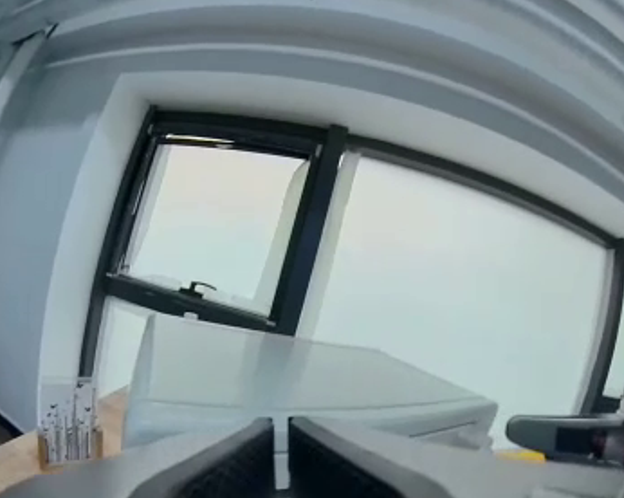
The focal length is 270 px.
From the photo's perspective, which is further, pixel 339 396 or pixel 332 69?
pixel 332 69

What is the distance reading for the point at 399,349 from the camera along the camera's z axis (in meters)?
1.065

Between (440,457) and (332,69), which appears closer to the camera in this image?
(440,457)

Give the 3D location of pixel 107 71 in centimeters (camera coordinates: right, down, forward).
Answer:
(-86.9, -82.8, 90.6)

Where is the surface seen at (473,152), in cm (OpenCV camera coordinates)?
(65.7, -39.7, 103.2)

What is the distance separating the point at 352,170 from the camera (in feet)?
3.781

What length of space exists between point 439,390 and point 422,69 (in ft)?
3.416

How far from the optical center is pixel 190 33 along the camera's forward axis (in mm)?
923

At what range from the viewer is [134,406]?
0.370ft

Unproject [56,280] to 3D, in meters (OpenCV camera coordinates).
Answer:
(-0.974, 0.100, 0.771)

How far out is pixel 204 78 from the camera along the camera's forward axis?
0.923 metres

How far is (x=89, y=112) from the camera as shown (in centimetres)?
86.3

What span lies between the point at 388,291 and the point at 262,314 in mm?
521

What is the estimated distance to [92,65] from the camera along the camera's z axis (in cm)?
91.8

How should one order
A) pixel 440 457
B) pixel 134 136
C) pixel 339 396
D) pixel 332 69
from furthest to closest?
pixel 134 136 > pixel 332 69 > pixel 339 396 > pixel 440 457

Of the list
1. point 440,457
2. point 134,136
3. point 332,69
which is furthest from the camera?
point 134,136

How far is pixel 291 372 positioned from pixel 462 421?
7.88 inches

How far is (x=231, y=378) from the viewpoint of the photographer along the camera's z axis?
19.1 centimetres

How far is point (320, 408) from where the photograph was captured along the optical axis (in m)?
0.180

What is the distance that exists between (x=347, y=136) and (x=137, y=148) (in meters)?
0.948

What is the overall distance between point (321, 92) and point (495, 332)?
47.65 inches

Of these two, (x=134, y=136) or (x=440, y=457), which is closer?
(x=440, y=457)

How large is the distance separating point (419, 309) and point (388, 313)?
133 millimetres
